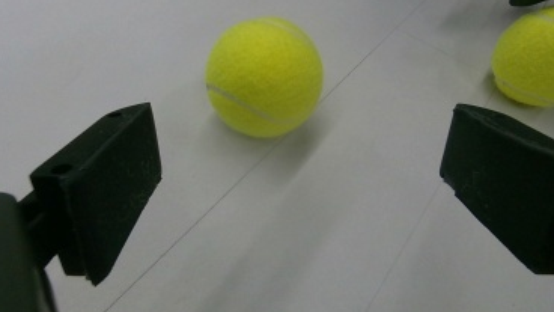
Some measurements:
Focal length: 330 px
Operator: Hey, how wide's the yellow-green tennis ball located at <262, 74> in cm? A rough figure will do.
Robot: 6
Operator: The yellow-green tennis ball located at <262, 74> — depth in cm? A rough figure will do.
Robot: 16
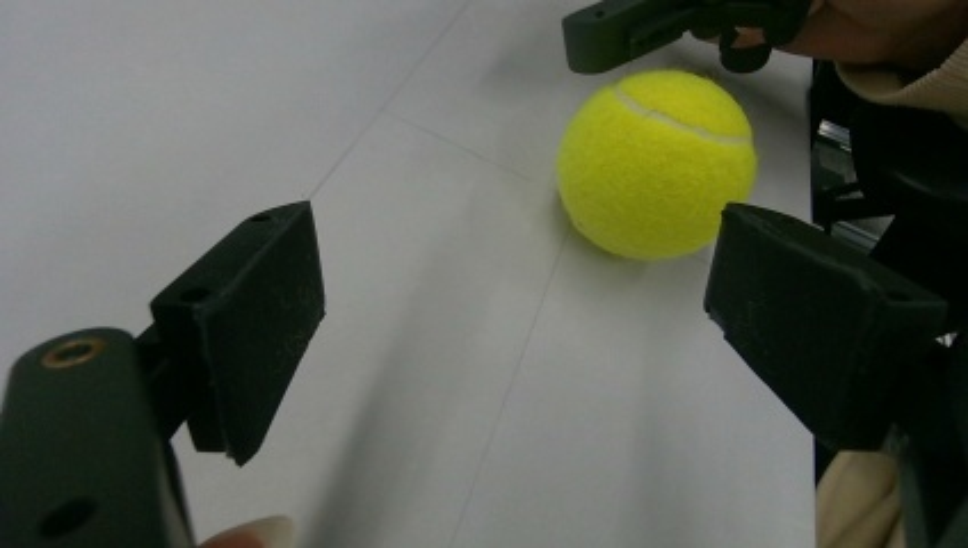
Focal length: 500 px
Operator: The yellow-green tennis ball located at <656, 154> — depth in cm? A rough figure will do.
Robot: 15
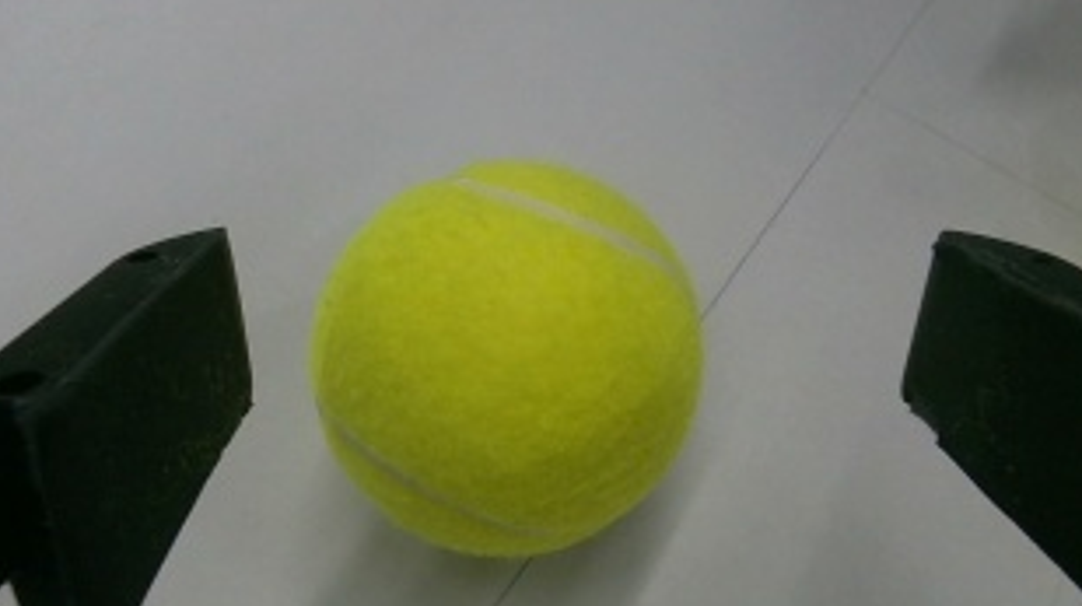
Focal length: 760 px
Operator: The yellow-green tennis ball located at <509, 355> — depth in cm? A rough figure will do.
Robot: 10
